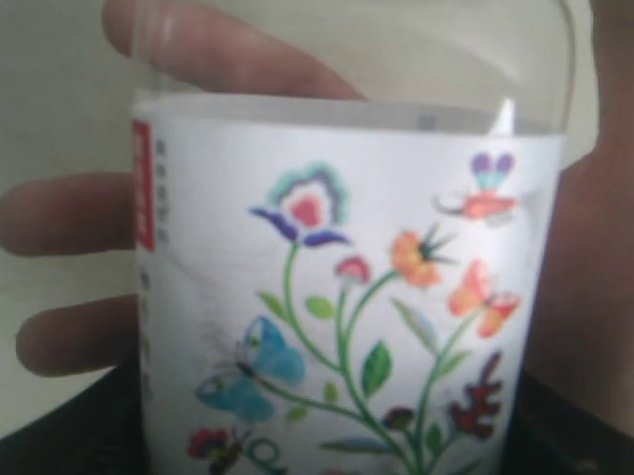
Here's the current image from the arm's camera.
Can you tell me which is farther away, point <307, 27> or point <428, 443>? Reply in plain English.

In this photo, of point <307, 27> and point <428, 443>, the more distant one is point <307, 27>.

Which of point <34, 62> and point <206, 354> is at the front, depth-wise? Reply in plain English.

Of point <34, 62> and point <206, 354>, the lower depth value goes to point <206, 354>.

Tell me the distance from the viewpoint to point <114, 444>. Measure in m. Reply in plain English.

Point <114, 444> appears at a camera distance of 0.068 m.

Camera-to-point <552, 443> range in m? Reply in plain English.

Seen from the camera, point <552, 443> lies at a depth of 0.070 m.

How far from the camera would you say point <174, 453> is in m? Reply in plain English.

From the viewpoint of this photo, point <174, 453> is 0.069 m away.

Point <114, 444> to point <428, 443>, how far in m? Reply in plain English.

As the crow flies, point <114, 444> to point <428, 443> is 0.042 m.

